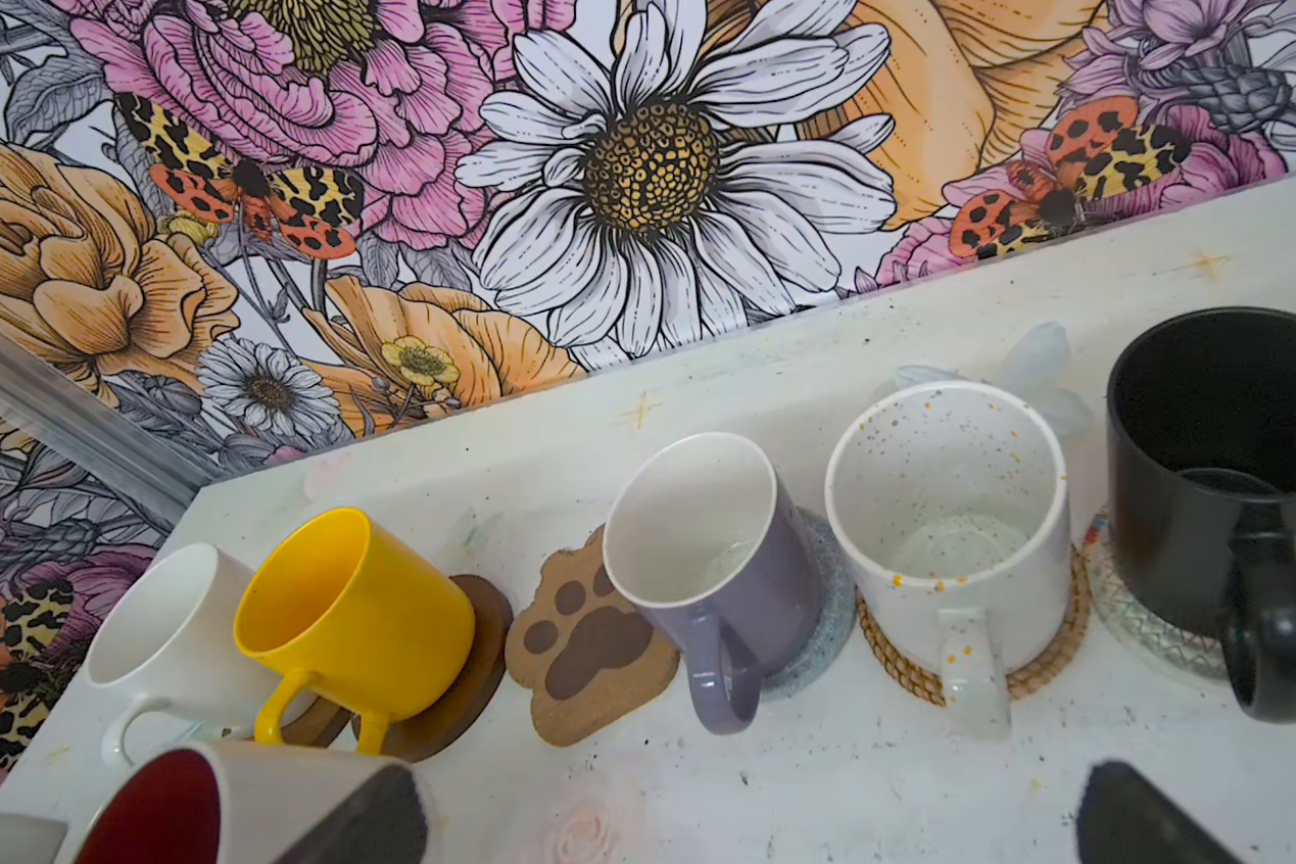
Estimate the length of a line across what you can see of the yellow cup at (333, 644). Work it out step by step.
Physical size ≈ 11.5 cm
Edges: (251, 580), (421, 712)
Size in pixels = √((421 − 251)² + (712 − 580)²) = 215 px
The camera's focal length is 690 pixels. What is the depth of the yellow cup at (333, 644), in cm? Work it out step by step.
Depth = focal length × physical size ÷ size in pixels = 690 × 11.5 ÷ 215 = 36.9 cm
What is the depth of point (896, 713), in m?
0.315
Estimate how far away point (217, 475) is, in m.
0.753
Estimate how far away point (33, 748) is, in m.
0.550
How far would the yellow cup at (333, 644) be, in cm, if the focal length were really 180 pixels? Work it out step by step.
Depth = focal length × physical size ÷ size in pixels = 180 × 11.5 ÷ 215 = 9.6 cm
